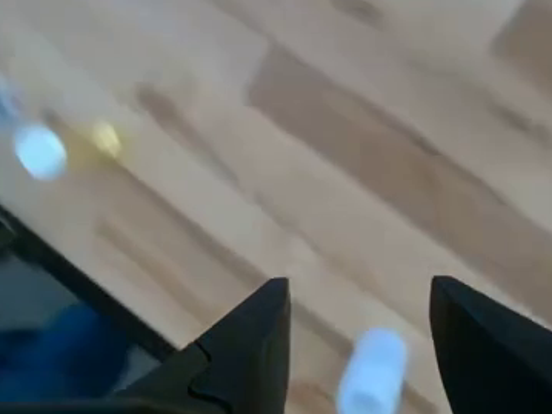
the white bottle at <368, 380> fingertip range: 6.8 inches
